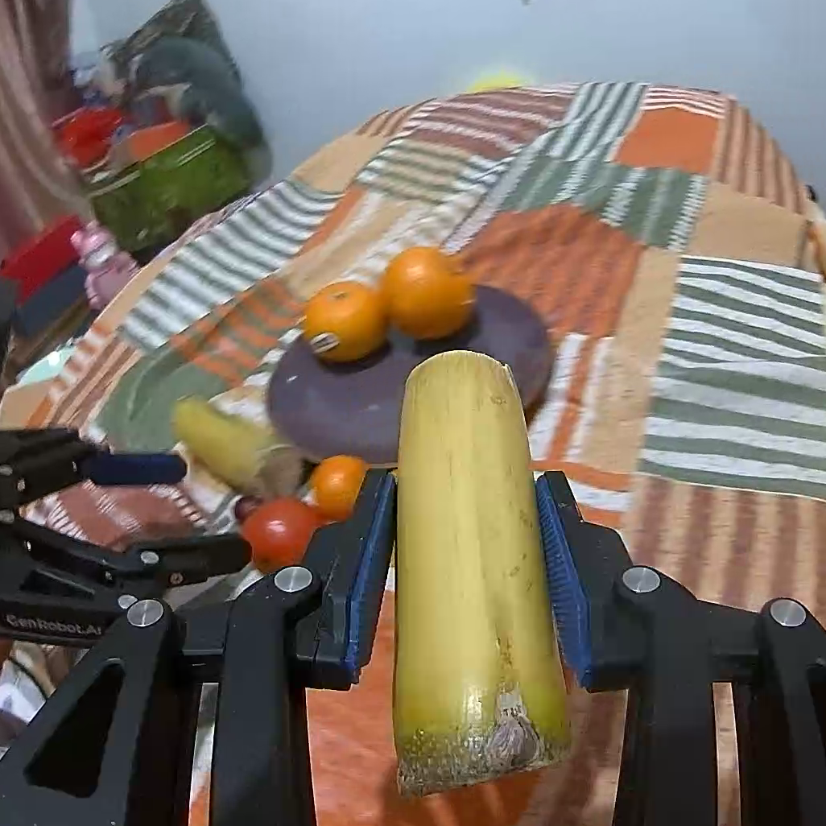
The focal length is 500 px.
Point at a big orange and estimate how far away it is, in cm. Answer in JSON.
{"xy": [427, 291], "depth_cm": 32.4}
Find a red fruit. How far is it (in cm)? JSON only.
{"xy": [280, 527], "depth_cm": 21.0}
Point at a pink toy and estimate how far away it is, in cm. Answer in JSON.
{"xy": [105, 262], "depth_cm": 85.8}
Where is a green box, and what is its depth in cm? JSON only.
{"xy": [195, 175], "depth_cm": 138.8}
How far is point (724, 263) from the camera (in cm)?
36.1
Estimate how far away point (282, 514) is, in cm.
21.7
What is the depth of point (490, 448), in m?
0.11
